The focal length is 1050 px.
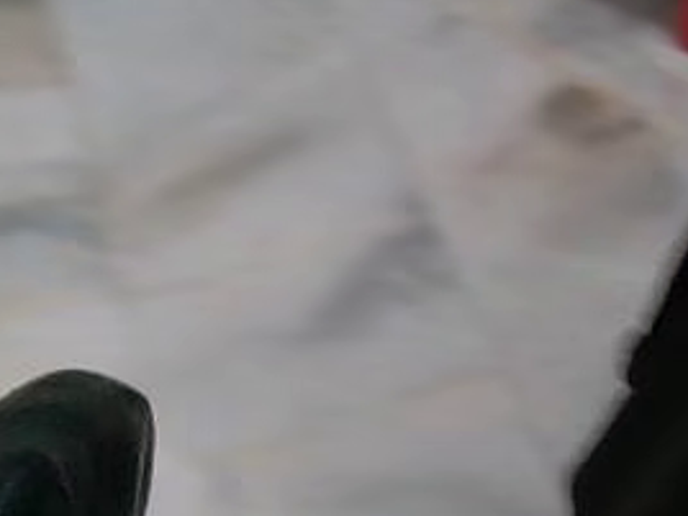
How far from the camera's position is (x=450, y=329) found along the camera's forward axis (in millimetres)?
963

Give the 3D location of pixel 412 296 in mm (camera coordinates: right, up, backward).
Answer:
(65, -38, -983)

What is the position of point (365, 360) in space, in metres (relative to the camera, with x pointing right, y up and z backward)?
(0.020, -0.095, -0.941)

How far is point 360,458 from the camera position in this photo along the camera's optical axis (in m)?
0.891

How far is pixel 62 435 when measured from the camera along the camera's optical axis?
0.079 m

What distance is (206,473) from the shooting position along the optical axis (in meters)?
0.879

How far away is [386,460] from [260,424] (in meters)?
0.115

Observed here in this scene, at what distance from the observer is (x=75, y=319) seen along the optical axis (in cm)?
95.8

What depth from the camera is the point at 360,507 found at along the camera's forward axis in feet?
2.848

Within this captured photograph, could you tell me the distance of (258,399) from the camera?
36.09 inches

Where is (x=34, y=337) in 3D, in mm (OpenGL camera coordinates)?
(-279, -74, -947)

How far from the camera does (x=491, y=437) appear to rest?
904mm

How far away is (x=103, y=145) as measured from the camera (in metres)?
1.079
